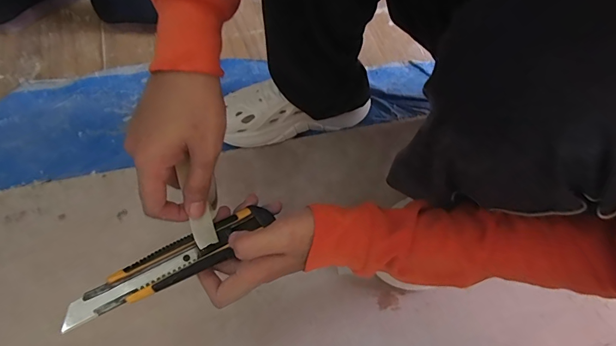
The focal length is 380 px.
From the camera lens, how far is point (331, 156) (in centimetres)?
59.0

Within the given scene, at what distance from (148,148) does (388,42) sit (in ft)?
2.06

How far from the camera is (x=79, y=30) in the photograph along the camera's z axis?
740 mm

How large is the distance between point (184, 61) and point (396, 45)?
0.61 m

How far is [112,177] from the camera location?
578 mm

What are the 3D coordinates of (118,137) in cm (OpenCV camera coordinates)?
(-31.4, -6.0, 62.0)

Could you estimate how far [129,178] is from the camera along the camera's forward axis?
575 millimetres

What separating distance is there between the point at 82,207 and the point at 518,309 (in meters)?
0.62

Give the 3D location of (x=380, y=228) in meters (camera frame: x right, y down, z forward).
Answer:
(0.056, 0.042, 0.293)

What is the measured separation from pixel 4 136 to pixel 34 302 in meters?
0.31

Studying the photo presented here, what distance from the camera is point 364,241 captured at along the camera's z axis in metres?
0.29

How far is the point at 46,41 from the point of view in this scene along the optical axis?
2.383ft

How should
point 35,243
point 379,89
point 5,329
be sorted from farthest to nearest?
point 379,89
point 35,243
point 5,329

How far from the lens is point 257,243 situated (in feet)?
0.89

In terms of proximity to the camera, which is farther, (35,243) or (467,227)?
(35,243)

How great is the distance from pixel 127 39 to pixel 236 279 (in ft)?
2.11

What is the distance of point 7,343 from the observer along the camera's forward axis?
17.81 inches

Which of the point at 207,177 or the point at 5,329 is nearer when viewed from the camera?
the point at 207,177

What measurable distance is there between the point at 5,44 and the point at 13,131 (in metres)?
0.21

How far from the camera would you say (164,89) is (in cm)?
26.2

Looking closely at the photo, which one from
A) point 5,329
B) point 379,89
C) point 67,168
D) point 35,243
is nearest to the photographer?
point 5,329

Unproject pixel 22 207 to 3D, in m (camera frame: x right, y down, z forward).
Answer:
(-0.405, 0.049, 0.530)
